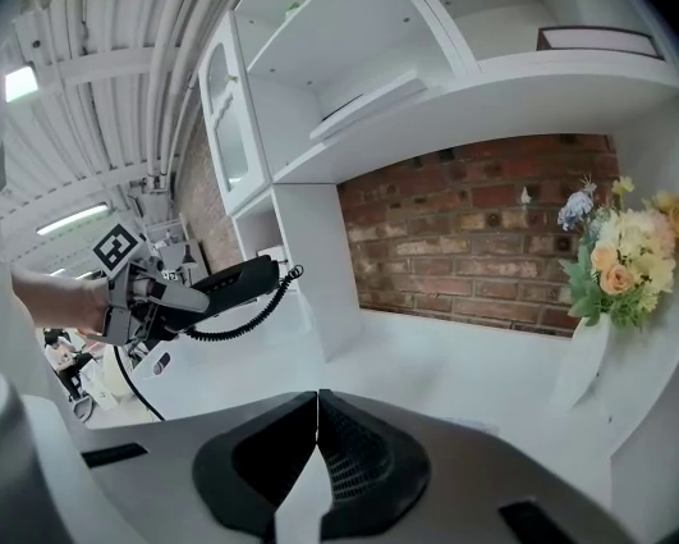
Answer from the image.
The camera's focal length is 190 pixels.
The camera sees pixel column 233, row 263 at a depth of 1.586 meters.
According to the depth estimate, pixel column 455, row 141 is 0.341 meters from the camera.
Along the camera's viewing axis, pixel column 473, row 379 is 0.362 meters out.
